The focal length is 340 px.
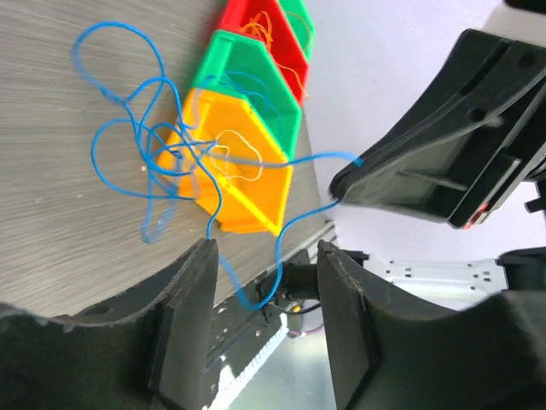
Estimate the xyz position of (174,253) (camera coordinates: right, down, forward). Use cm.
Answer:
(-11.5, 5.4, 38.9)

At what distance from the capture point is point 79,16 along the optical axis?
0.318 m

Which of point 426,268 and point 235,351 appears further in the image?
point 426,268

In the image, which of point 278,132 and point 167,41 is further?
point 278,132

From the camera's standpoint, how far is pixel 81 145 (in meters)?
0.305

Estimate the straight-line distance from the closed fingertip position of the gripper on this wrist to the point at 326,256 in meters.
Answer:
0.035

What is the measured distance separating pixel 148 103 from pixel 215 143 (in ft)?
0.331

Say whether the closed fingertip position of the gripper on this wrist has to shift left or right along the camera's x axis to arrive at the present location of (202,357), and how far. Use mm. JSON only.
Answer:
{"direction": "left", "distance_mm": 21}

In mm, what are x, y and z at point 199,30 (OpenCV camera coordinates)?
(-107, -253, 478)

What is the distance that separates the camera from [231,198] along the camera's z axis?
381 millimetres

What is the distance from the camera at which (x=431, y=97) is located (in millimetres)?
186

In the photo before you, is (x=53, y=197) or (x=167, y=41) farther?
(x=167, y=41)

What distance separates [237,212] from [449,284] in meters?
0.315

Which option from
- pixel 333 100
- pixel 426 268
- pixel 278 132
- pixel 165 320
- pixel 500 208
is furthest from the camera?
pixel 333 100

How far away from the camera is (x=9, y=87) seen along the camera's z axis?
259 mm

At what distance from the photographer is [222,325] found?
1.464 ft

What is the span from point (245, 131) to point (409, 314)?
0.396m

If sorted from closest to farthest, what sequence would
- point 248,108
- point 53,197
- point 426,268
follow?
1. point 53,197
2. point 248,108
3. point 426,268

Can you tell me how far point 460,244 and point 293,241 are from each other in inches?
15.63

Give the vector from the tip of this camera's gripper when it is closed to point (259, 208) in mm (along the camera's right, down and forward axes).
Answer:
(-17, -15, 333)

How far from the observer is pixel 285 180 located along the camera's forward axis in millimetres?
488

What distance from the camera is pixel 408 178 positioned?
18.5cm

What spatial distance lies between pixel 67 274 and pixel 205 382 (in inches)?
8.56

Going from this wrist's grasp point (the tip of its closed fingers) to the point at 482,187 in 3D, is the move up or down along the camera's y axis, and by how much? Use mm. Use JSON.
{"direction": "up", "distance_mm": 29}

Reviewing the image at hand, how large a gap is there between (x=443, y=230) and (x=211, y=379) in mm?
607

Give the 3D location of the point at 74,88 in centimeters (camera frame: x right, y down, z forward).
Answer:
(-18.4, -10.9, 30.6)

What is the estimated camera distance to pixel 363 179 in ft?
0.560
